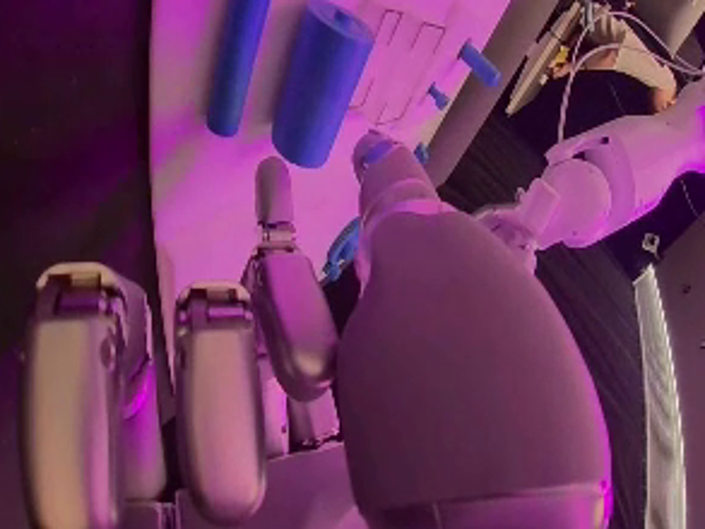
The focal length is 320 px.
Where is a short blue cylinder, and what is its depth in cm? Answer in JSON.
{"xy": [330, 49], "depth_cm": 11.9}
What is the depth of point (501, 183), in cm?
186.4
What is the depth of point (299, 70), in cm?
13.0
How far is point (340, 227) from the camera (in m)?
0.371
